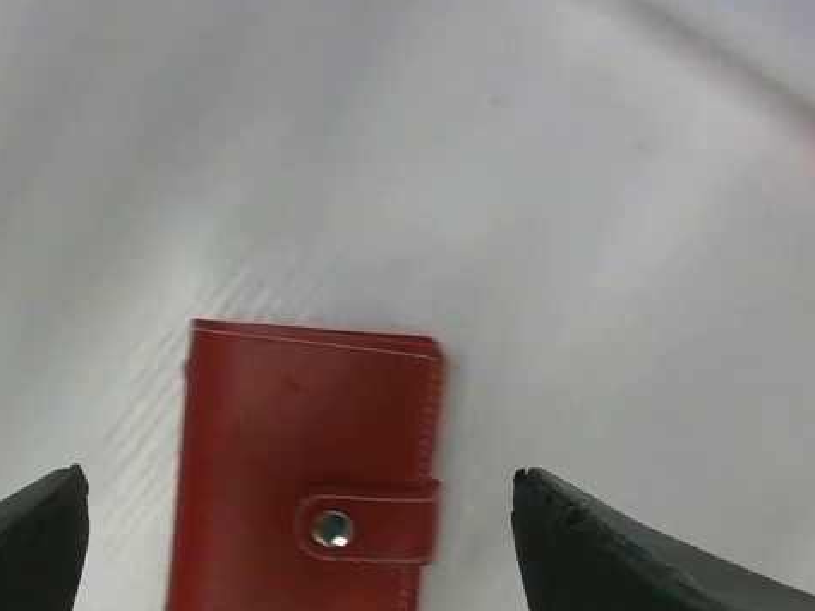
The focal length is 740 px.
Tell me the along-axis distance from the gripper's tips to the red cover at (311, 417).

4.1 cm

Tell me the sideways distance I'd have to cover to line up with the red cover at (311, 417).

0.3 cm right

